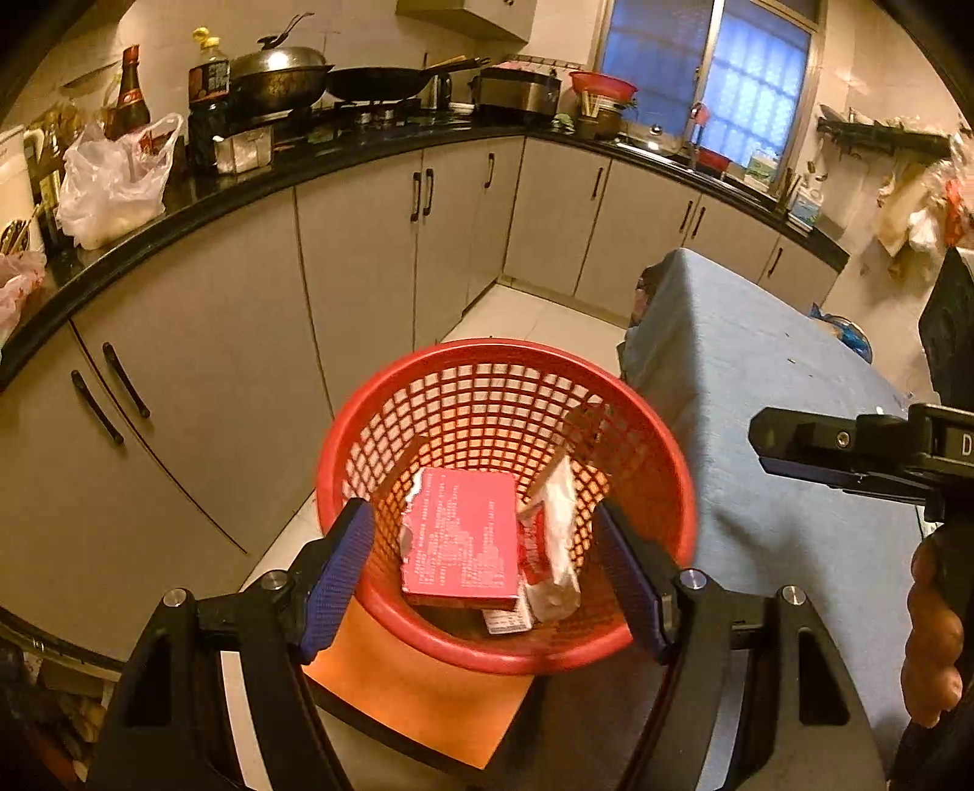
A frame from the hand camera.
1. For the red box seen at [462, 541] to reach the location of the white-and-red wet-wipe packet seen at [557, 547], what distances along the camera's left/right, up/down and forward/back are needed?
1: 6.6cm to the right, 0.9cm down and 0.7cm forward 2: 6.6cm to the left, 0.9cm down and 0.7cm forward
1
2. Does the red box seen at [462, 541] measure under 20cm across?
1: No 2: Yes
2
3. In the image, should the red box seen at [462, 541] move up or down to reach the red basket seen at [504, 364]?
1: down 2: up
2
